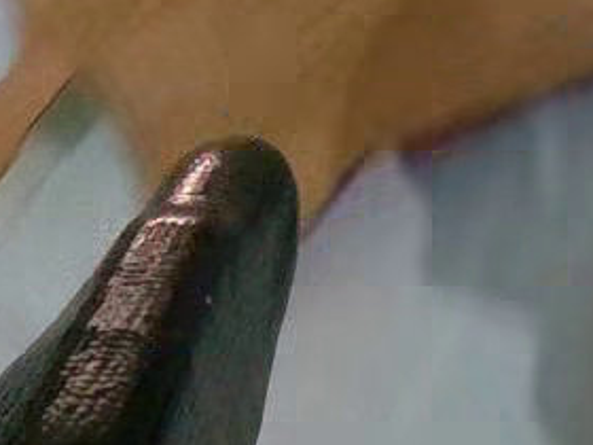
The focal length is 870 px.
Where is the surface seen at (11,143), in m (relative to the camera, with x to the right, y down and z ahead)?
(-0.054, -0.016, 0.175)

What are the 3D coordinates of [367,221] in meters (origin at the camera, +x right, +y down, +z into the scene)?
(0.011, 0.000, 0.133)

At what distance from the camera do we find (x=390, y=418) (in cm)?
12.0

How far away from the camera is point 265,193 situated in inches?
3.74

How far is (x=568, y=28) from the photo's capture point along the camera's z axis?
12.3 cm

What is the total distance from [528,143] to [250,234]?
2.18 inches

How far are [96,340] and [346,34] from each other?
0.298 ft

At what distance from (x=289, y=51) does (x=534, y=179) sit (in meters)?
0.05

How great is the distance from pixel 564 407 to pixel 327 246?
0.147ft

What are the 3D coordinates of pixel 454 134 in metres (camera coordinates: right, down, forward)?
(0.024, -0.013, 0.130)

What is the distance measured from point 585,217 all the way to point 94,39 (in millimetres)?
110

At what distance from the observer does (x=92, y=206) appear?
167 millimetres

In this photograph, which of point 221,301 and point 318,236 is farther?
point 318,236

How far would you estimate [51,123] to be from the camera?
0.18 metres

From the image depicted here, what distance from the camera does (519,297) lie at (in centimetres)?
11.6

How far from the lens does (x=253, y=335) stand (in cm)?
8.8

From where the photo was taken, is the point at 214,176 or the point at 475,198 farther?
the point at 475,198

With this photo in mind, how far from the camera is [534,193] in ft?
0.39

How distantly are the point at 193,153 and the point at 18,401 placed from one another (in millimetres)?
45

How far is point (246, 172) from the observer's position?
9.6 centimetres
